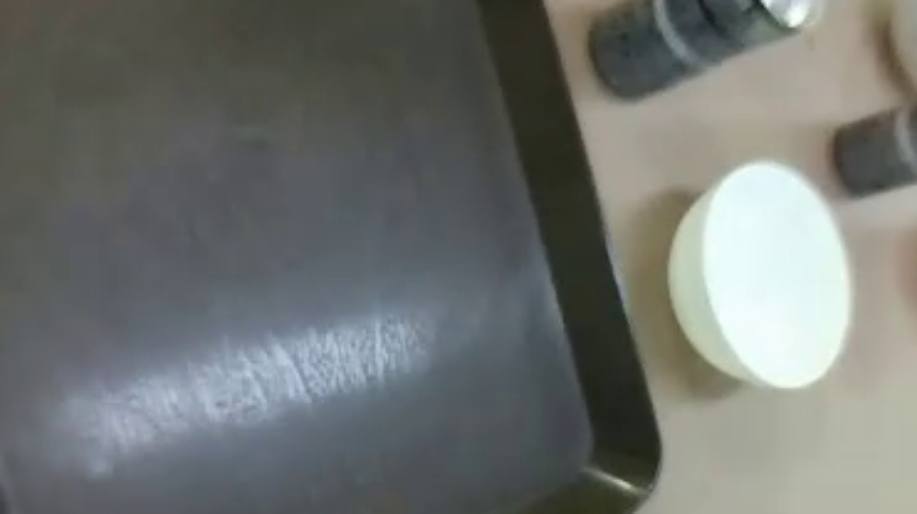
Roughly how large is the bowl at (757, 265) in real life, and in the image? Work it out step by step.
Actual size ≈ 11.5 cm
Opposite edges: (761, 161), (761, 386)
Apparent size = 386 - 161 = 225 px
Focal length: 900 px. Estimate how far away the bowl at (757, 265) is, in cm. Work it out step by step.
Distance from the camera = focal length * actual size / apparent size = 900 * 11.5 / 225 = 46.0 cm
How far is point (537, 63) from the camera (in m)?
0.391
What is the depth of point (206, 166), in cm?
32.4
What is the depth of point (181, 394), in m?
0.313
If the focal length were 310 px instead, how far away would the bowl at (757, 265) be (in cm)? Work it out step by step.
Distance from the camera = focal length * actual size / apparent size = 310 * 11.5 / 225 = 15.8 cm
